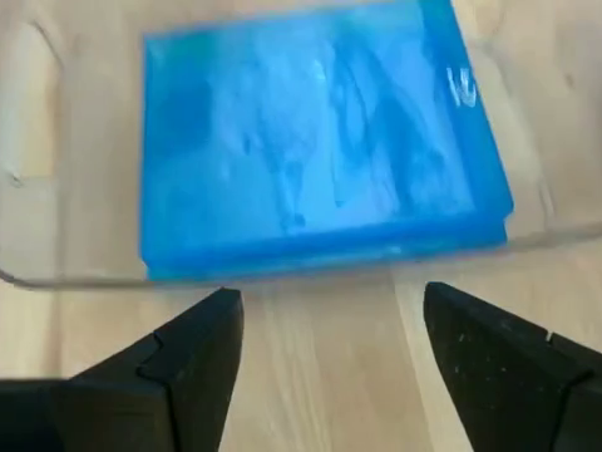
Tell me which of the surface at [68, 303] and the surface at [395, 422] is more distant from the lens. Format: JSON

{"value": "surface at [68, 303]"}

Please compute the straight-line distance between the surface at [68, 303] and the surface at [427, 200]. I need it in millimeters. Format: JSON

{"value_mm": 203}

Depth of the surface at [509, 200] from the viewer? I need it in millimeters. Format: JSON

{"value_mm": 183}

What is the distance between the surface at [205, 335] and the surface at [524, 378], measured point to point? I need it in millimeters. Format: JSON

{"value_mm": 55}

